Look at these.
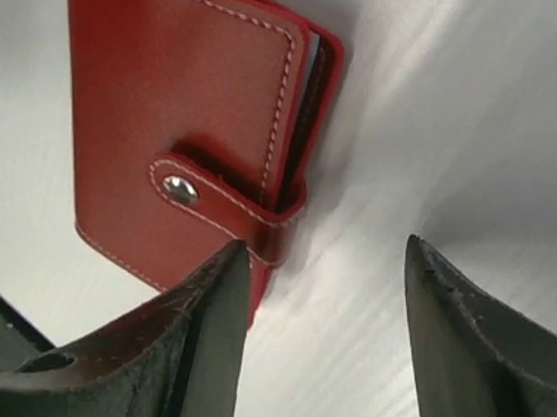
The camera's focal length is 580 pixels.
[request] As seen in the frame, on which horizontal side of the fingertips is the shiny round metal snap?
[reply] left
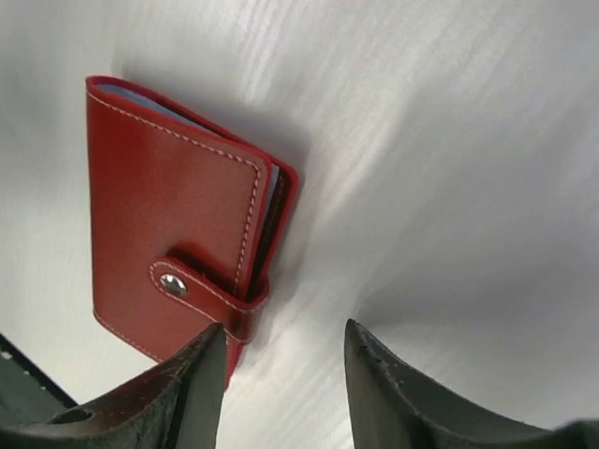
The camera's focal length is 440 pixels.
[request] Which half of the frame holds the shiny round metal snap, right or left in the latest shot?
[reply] left
